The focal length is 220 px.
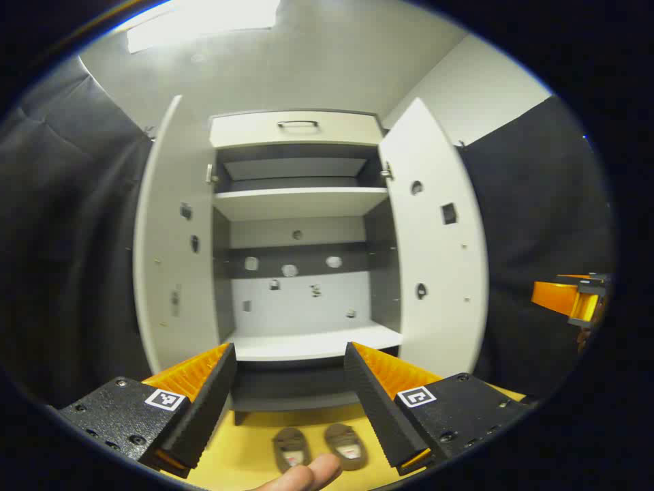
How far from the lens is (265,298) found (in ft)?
2.277

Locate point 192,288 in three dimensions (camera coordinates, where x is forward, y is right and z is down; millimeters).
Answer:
(325, -235, 88)

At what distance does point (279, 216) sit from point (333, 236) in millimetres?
201

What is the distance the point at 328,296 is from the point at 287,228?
30.0 centimetres

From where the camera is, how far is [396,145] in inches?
18.01

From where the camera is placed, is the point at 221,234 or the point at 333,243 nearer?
the point at 221,234

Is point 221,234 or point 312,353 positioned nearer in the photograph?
point 312,353

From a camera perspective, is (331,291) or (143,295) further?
(331,291)

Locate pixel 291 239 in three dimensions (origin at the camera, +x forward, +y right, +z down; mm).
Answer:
(729, -120, -25)

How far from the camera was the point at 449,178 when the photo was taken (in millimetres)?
313

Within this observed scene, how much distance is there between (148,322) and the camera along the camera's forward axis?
177 millimetres

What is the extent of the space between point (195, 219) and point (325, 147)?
40.8 centimetres

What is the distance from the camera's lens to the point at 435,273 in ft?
1.269

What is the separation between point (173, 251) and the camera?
0.267m

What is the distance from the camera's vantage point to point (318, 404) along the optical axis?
0.420 meters

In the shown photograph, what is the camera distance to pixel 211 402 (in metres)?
0.070

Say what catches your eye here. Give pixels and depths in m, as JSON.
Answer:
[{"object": "white shoe cabinet", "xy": [300, 347], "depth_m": 0.501}]

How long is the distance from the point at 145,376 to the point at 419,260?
976 mm
